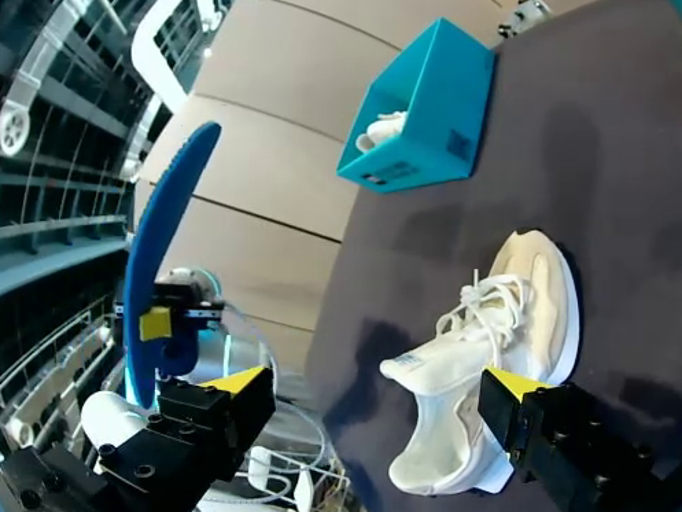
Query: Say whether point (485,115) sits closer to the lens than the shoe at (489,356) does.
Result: No
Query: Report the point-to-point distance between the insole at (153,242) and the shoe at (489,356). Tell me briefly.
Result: I get 26.4 centimetres.
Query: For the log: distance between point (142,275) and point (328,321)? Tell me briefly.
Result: Close to 74.8 centimetres.
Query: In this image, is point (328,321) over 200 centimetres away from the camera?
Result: No
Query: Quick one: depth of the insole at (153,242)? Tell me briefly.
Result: Roughly 17.7 centimetres from the viewpoint.
